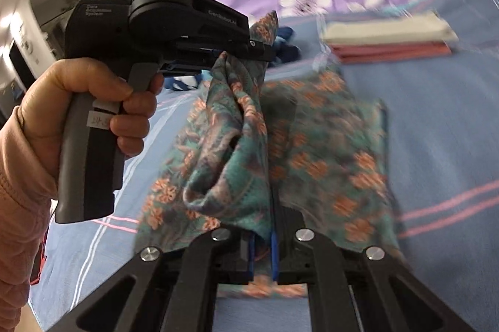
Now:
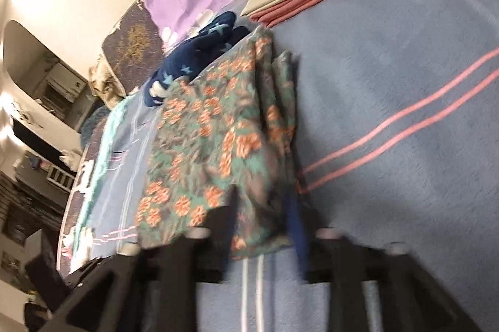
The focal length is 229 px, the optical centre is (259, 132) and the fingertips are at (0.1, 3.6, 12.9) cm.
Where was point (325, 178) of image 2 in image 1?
[415, 230]
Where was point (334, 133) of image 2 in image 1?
[424, 192]
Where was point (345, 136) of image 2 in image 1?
[432, 197]
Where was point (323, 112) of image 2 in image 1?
[414, 170]
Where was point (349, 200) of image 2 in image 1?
[434, 253]
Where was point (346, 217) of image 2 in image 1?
[431, 267]
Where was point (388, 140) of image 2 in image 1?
[466, 209]
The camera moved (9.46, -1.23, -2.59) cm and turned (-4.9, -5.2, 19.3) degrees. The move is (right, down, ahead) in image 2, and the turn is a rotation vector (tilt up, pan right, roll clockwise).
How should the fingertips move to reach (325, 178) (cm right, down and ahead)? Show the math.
In image 1: (415, 230)
Lens distortion: too large to triangulate
Depth ≈ 14.2 cm
Right of the camera ≈ 4.3 cm
Down from the camera ≈ 3.0 cm
From the fingertips = (right, down, depth) − fingertips = (4.3, 3.0, 14.2) − (0.1, 3.6, 12.9) = (4.2, -0.6, 1.3) cm
Between the fingers? maybe
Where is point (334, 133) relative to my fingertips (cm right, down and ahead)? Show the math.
In image 1: (424, 192)
Lens distortion: too large to triangulate
Depth ≈ 15.3 cm
Right of the camera ≈ 5.2 cm
Down from the camera ≈ 0.0 cm
From the fingertips = (right, down, depth) − fingertips = (5.2, 0.0, 15.3) − (0.1, 3.6, 12.9) = (5.1, -3.6, 2.4) cm
Between the fingers? no
